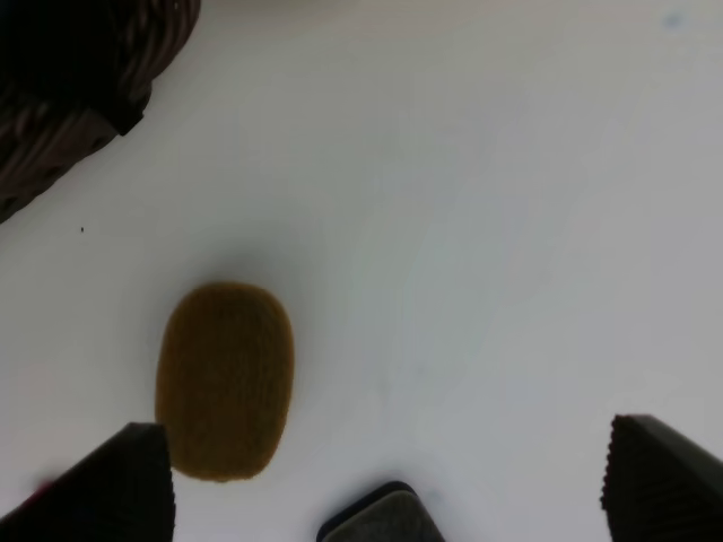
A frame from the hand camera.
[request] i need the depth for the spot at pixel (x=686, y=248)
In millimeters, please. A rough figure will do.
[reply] 324
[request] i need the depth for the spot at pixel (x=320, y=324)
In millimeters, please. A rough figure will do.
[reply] 305
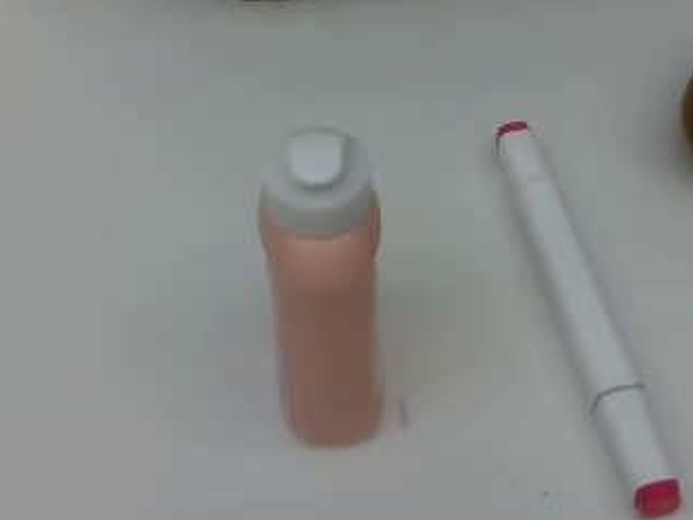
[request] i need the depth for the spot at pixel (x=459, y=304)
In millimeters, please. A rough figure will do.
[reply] 466
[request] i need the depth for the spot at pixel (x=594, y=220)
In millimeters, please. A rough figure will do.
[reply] 486
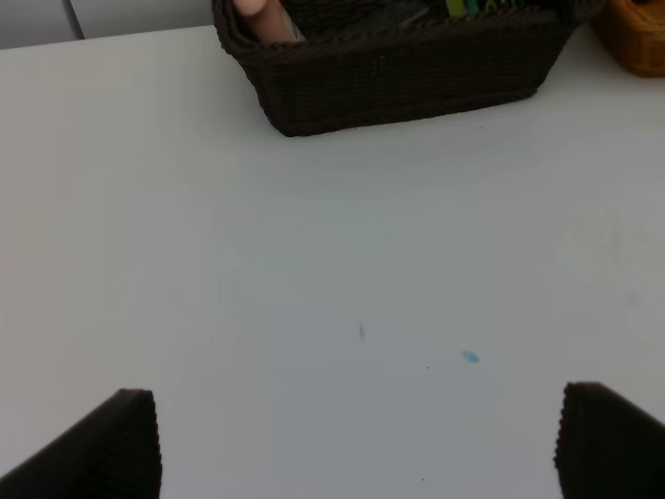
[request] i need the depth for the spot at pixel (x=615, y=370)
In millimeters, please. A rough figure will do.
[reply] 408
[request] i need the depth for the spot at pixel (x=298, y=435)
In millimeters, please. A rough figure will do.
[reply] 388
